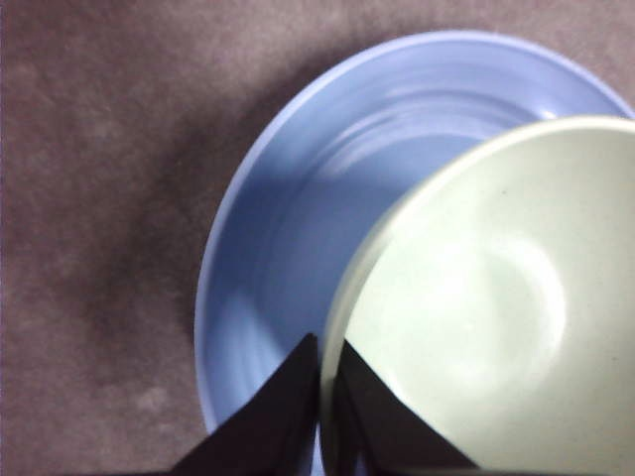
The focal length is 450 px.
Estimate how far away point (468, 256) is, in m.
0.162
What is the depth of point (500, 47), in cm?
15.9
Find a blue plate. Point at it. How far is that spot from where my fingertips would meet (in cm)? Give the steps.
Where the fingertips would meet: pixel (328, 346), depth ≈ 12.3 cm
Blue plate: pixel (398, 109), depth ≈ 16.4 cm
Forward = object depth - fingertip depth = 16.4 - 12.3 = 4.1 cm
Right of the fingertips ≈ 2.6 cm
Down from the fingertips ≈ -7.7 cm
Total distance = √(forward² + right² + down²) = √(4.1² + 2.6² + (-7.7)²) = 9.1 cm
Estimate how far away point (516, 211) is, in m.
0.152
